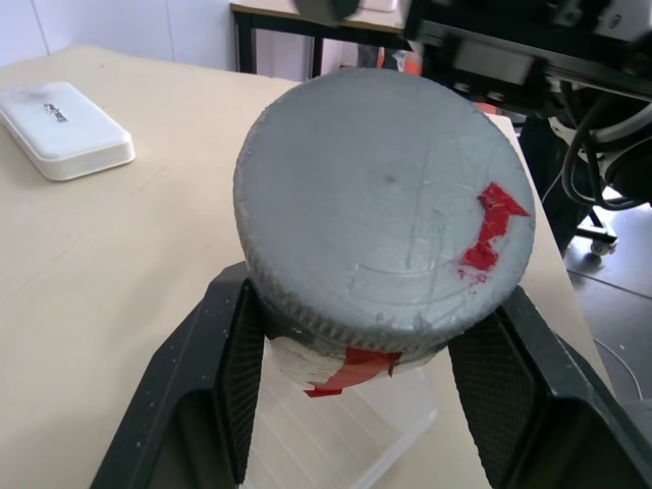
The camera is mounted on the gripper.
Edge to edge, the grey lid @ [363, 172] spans 4.8 cm.
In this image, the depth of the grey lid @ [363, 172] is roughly 6.5 cm.
